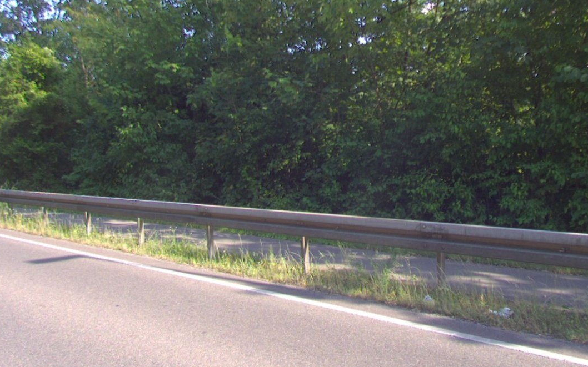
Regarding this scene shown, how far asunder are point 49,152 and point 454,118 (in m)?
18.0

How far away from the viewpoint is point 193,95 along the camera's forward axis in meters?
16.4

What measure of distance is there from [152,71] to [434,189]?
10161 mm

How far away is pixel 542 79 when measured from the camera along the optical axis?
28.4ft

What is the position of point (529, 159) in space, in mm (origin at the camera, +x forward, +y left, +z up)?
(8696, -3764, 373)

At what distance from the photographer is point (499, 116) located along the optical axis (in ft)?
27.4

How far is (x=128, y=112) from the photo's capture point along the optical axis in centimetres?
1795

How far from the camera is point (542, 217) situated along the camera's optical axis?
822 centimetres

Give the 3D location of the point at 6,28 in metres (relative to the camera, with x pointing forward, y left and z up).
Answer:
(42.48, 21.82, 11.49)

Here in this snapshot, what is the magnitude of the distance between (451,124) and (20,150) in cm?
1838

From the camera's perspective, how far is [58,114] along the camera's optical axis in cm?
2241

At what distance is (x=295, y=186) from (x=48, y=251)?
210 inches

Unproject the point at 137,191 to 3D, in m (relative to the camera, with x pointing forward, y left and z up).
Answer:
(15.98, 4.43, -0.22)

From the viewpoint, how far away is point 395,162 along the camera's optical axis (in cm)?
1056

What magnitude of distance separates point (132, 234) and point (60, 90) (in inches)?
486

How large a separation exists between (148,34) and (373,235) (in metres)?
10.5

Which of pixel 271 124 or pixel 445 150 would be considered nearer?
pixel 445 150

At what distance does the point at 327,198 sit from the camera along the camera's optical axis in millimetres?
12324

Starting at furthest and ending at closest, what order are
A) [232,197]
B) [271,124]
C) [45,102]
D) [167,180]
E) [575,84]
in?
[45,102], [167,180], [232,197], [271,124], [575,84]

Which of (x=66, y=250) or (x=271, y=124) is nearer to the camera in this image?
(x=66, y=250)

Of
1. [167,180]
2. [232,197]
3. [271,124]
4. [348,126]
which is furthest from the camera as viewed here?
[167,180]

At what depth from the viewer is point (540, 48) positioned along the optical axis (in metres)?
7.96

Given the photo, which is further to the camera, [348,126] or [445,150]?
[348,126]
